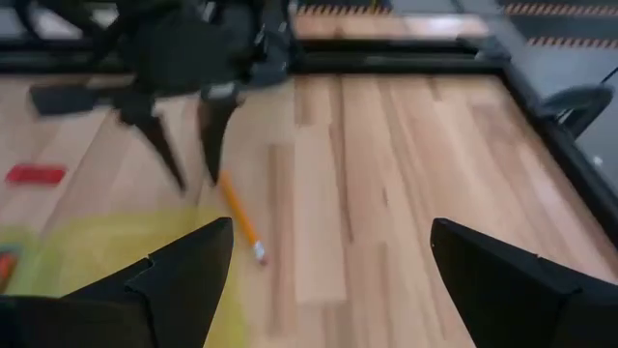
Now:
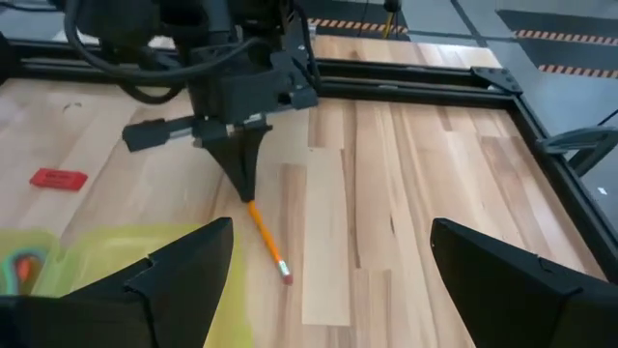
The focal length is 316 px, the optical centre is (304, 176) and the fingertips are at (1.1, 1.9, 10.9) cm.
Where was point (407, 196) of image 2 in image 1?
[399, 168]
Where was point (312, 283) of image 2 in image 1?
[305, 261]
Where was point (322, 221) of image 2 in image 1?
[312, 199]
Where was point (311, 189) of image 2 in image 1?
[299, 168]
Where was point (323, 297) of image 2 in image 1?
[316, 273]
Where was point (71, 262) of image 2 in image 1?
[50, 255]
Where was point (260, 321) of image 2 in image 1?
[252, 304]
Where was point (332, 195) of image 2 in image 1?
[322, 172]
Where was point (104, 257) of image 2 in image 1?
[86, 249]
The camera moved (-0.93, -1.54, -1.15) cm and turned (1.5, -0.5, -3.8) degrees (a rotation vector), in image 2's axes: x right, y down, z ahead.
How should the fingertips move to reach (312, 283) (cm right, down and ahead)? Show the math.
Match in image 1: (305, 261)
Lens distortion: small
Without the rotation = (305, 261) rotated by (-1.5, 0.5, 3.8) degrees = (302, 270)
Shift in y = 270 - 283 = -13 px
Pixels from centre = 270 - 176 = 94 px
Depth = (focal length · move down - pixels from centre · move ahead) / shift = (316 · (-1.54) - 94 · (-1.15)) / (-13) = (-486.64 - (-108.1)) / (-13) = -378.54 / (-13) = 29.1 cm
Right of the camera = (x - centre x) · depth / focal length = (312 - 304) · 29.1 / 316 = 0.7 cm
Down from the camera = (y - centre y) · depth / focal length = (283 - 176) · 29.1 / 316 = 9.9 cm
Offset = (right, down, depth) - fingertips = (0.7, 9.9, 29.1) - (1.1, 1.9, 10.9) = (-0.4, 8.0, 18.2) cm
Would closing now pinch that exact spot? no
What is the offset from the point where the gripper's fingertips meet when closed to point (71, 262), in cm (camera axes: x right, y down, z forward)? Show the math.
Match in image 1: (50, 255)
Lens distortion: small
Without the rotation = (50, 255) rotated by (-1.5, 0.5, 3.8) degrees = (48, 246)
Shift in x = 48 - 71 = -23 px
Pixels from centre = 48 - 304 = -256 px
Depth = (focal length · move right - pixels from centre · move ahead) / shift = (316 · (-0.93) - (-256) · (-1.15)) / (-23) = (-293.88 - 294.4) / (-23) = -588.28 / (-23) = 25.6 cm
Right of the camera ≈ -19.1 cm
Down from the camera ≈ 7.0 cm
Offset = (right, down, depth) - fingertips = (-19.1, 7.0, 25.6) - (1.1, 1.9, 10.9) = (-20.2, 5.1, 14.7) cm
Would closing now pinch that exact spot? no
